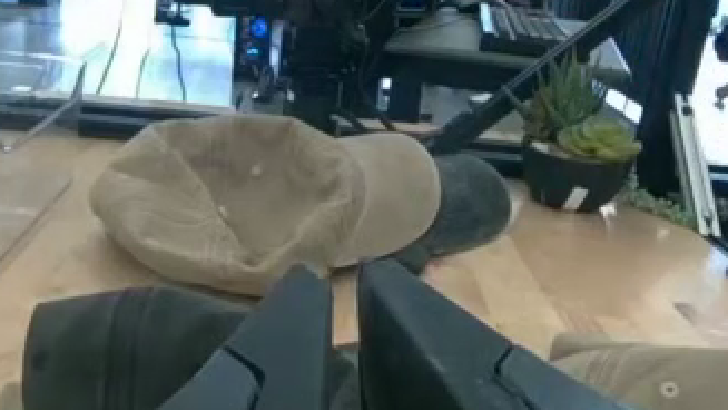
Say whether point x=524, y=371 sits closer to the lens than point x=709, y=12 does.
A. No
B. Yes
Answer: B.
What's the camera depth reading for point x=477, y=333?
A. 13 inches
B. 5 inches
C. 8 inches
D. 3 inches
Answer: D.
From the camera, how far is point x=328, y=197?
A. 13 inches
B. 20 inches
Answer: B.
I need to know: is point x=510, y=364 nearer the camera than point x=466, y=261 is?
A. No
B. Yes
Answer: B.
